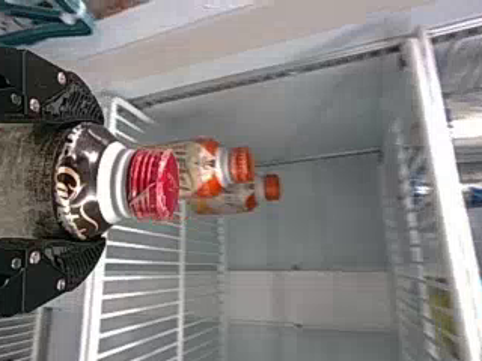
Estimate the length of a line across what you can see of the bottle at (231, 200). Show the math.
Actual size ≈ 12.8 cm
Endpoints: (194, 212), (279, 186)
Size in the image = sqrt((279 - 194)^2 + (212 - 186)^2) = 89 px
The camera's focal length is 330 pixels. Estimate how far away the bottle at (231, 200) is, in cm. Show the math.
Distance from the camera = focal length * actual size / size in the image = 330 * 12.8 / 89 = 47.5 cm
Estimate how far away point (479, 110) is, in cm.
23.8
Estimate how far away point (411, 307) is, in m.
0.39
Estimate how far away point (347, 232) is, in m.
0.54
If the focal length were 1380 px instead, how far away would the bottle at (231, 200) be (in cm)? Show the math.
Distance from the camera = focal length * actual size / size in the image = 1380 * 12.8 / 89 = 198.5 cm
